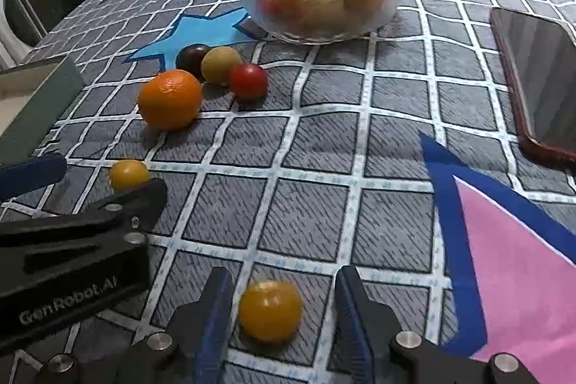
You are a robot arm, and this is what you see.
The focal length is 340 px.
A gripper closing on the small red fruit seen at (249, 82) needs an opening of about 2.4 centimeters.
